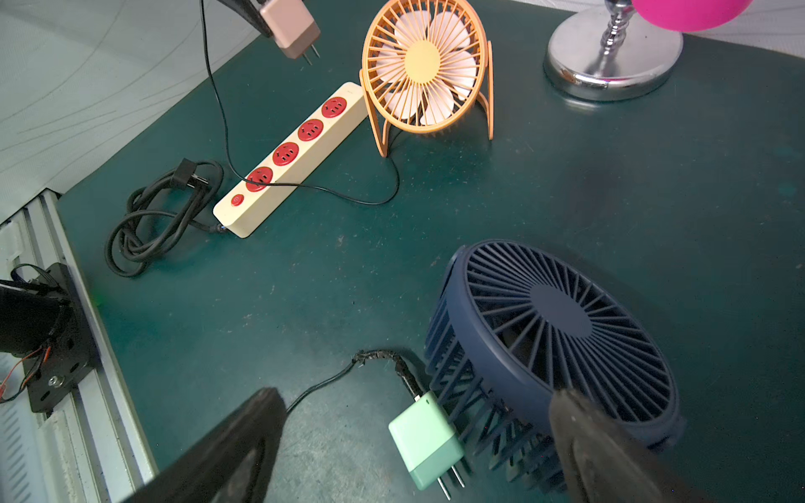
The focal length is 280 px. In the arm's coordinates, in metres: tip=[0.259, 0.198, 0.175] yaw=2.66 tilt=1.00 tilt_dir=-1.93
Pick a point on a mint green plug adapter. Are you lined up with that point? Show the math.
Mint green plug adapter: pixel (426, 439)
Spot straight below the gripper: (444, 416)
Error right in the image: about -0.014 m
Error up in the image: about -0.014 m
Image right, in the arm's axes = (cos(yaw), sin(yaw)) = (cos(2.66), sin(2.66)) = (-0.886, 0.463)
Image up, in the arm's axes = (-sin(yaw), cos(yaw)) = (-0.463, -0.886)
Move = error right * image right + error up * image up = -0.014 * (-0.886, 0.463) + (-0.014) * (-0.463, -0.886) = (0.019, 0.006) m
Goal = tip + move = (0.259, 0.198) + (0.019, 0.006) = (0.278, 0.204) m
Length of the move = sqrt(0.019^2 + 0.006^2) = 0.01992 m
Lined up (within 0.02 m)? 0.01992 < 0.02, so yes
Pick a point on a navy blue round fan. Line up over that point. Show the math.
Navy blue round fan: pixel (529, 332)
Spot straight below the gripper: (444, 416)
Error right in the image: about 0.057 m
Error up in the image: about 0.039 m
Image right, in the arm's axes = (cos(yaw), sin(yaw)) = (cos(2.66), sin(2.66)) = (-0.886, 0.463)
Image up, in the arm's axes = (-sin(yaw), cos(yaw)) = (-0.463, -0.886)
Move = error right * image right + error up * image up = 0.057 * (-0.886, 0.463) + 0.039 * (-0.463, -0.886) = (-0.069, -0.008) m
Goal = tip + move = (0.259, 0.198) + (-0.069, -0.008) = (0.190, 0.190) m
Length of the move = sqrt((-0.069)^2 + (-0.008)^2) = 0.069 m
Lined up already (within 0.02 m)? 0.069 >= 0.02, so no
